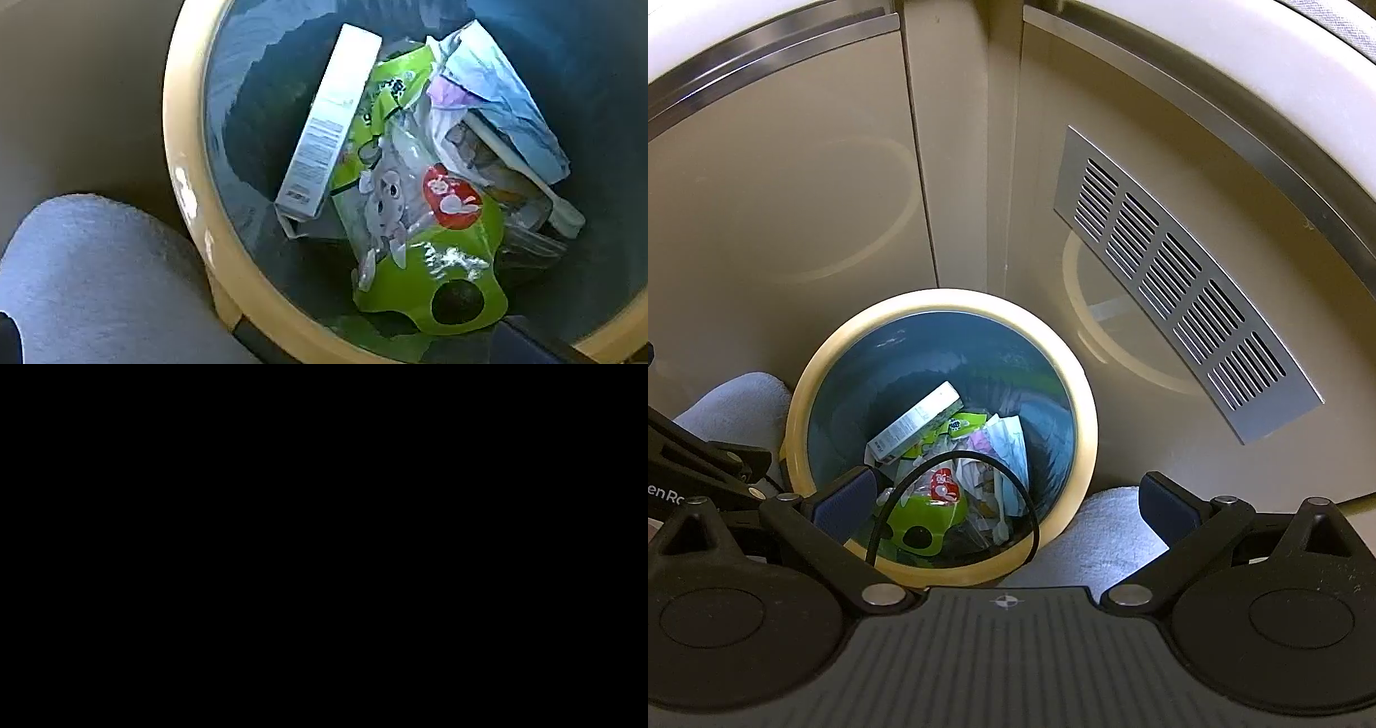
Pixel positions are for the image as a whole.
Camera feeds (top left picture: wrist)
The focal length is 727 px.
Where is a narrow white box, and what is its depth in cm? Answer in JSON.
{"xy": [331, 120], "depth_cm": 49.4}
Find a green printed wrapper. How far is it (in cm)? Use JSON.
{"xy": [418, 218], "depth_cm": 47.2}
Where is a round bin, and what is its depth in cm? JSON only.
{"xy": [186, 120], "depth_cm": 33.6}
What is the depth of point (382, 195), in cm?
50.0
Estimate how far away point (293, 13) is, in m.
0.468
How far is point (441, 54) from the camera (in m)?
0.528
